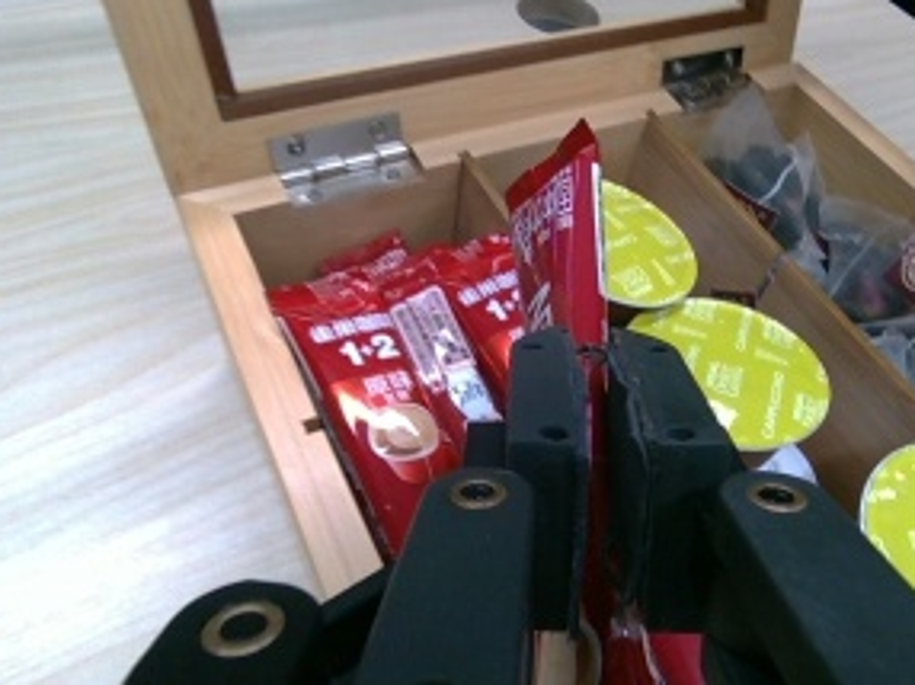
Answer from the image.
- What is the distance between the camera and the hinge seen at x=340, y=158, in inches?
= 7.8
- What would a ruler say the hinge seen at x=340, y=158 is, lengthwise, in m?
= 0.038
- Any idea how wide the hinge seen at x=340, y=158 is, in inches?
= 0.7
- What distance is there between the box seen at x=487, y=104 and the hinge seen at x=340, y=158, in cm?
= 4.8
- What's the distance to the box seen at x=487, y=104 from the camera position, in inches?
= 8.4
